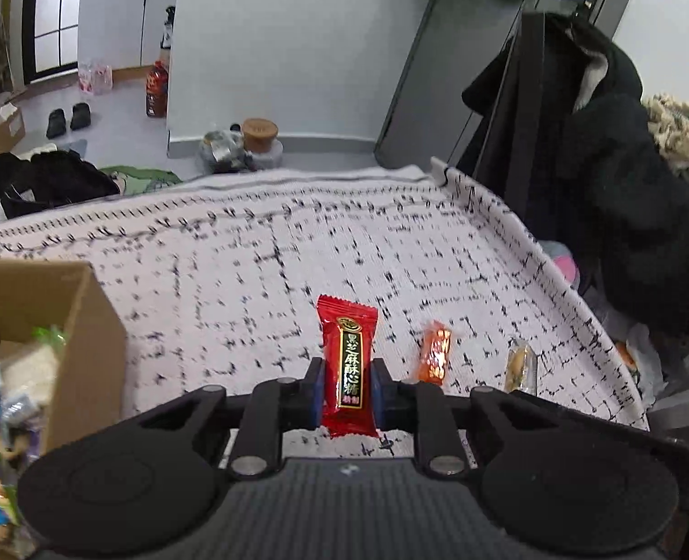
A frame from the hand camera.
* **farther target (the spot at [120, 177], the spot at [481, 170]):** The spot at [120, 177]
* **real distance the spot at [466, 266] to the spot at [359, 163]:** 45 inches
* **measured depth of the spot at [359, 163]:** 55 inches
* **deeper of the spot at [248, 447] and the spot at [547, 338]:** The spot at [547, 338]
